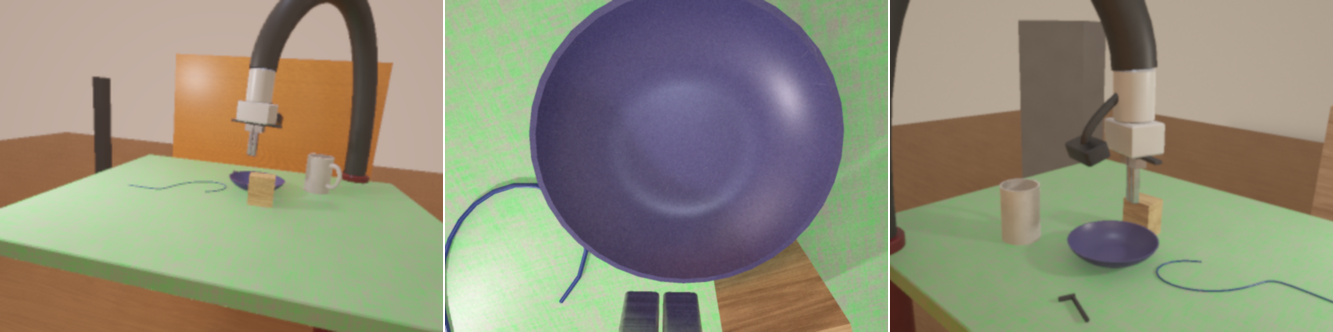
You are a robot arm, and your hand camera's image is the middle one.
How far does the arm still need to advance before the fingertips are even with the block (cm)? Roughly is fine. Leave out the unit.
5
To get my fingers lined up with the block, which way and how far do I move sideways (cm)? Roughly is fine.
6 right
